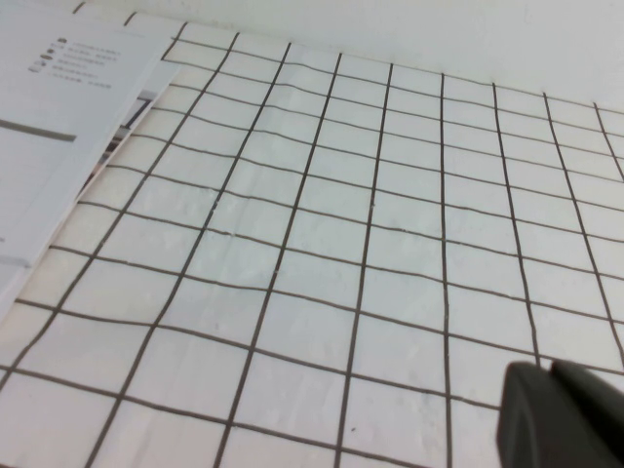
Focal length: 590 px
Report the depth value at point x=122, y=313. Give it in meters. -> about 0.290 m
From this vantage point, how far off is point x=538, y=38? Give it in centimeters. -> about 54.4 cm
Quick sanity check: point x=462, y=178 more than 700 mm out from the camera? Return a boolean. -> false
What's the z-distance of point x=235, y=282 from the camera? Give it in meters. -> about 0.319 m
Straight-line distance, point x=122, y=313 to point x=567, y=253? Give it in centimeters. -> about 28.5 cm
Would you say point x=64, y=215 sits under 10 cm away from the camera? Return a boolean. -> false
